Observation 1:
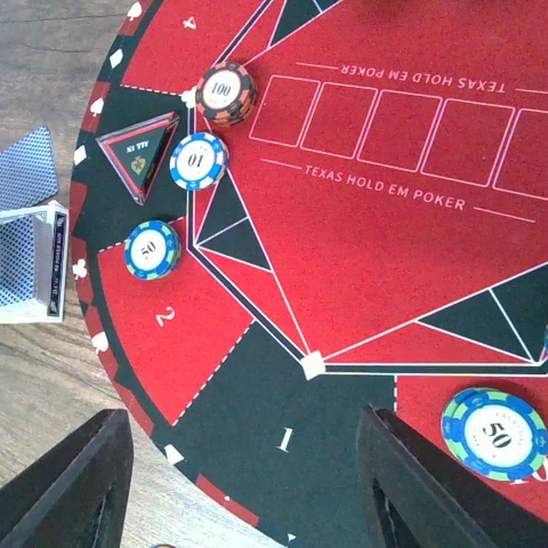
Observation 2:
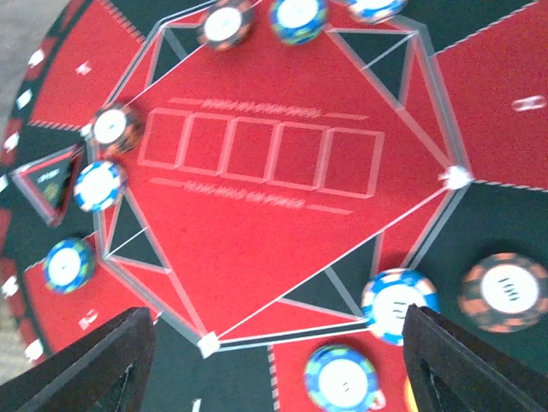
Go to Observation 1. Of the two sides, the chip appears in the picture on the left.
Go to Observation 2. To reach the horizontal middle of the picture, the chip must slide left.
